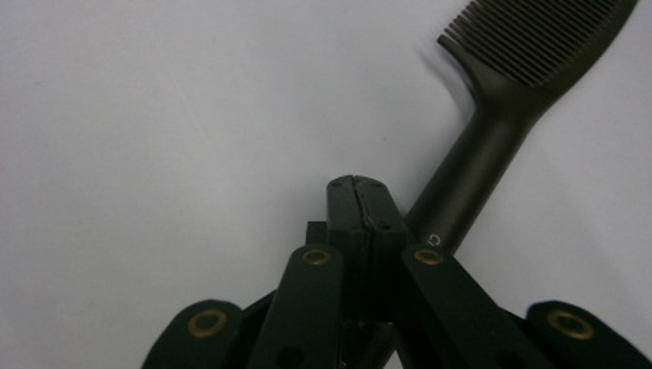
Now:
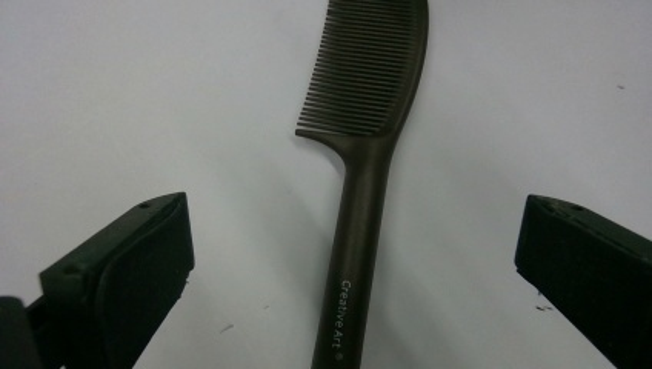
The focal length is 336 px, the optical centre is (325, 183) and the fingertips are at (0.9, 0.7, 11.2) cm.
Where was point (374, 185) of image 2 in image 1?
[505, 143]
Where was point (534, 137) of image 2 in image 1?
out of view
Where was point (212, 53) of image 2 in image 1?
out of view
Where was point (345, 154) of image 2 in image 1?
[482, 92]
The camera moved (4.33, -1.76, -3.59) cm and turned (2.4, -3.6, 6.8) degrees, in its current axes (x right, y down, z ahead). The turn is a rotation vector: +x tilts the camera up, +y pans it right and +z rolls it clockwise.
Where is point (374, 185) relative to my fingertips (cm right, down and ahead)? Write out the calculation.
In image 1: (505, 143)
Lens distortion: small
With the camera's turn undone = (505, 143) rotated by (-2.4, 3.6, -6.8) degrees = (527, 133)
Parallax in x = 527 − 374 = 153 px
Pixels from centre = 527 − 325 = 202 px
Depth = (focal length × move right − pixels from centre × move ahead) ÷ parallax = (336 × 4.33 − 202 × (-3.59)) ÷ 153 = (1454.88 − (-725.18)) ÷ 153 = 2180.06 ÷ 153 = 14.2 cm
Right of the camera = (x − centre x) × depth ÷ focal length = (374 − 325) × 14.2 ÷ 336 = 2.1 cm
Down from the camera = (y − centre y) × depth ÷ focal length = (185 − 183) × 14.2 ÷ 336 = 0.1 cm
Offset = (right, down, depth) − fingertips = (2.1, 0.1, 14.2) − (0.9, 0.7, 11.2) = (1.2, -0.6, 3.0) cm
If I closed now, would that point be between the fingertips? no
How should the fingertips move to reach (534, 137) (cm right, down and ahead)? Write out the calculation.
In image 1: out of view, so can't triangulate
Depth by eye ≈ 16.0 cm
Right of the camera = (x − centre x) × depth ÷ focal length = (534 − 325) × 16.0 ÷ 336 = 10.0 cm
Down from the camera = (y − centre y) × depth ÷ focal length = (137 − 183) × 16.0 ÷ 336 = -2.2 cm
Offset = (right, down, depth) − fingertips = (10.0, -2.2, 16.0) − (0.9, 0.7, 11.2) = (9.1, -2.9, 4.8) cm
If I closed now, would that point be between the fingertips? no
